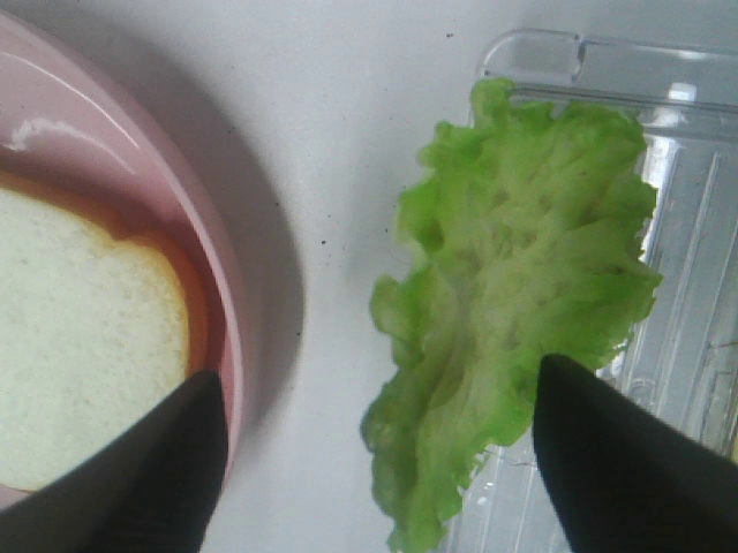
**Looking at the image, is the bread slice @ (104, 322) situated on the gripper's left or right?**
Left

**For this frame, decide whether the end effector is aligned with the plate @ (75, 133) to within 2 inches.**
No

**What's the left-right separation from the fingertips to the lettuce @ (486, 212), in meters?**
Right 0.028 meters

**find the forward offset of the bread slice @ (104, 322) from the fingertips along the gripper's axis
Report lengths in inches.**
About 2.2 inches

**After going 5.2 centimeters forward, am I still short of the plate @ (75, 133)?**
Yes

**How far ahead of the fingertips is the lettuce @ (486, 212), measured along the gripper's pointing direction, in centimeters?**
About 2.9 centimeters

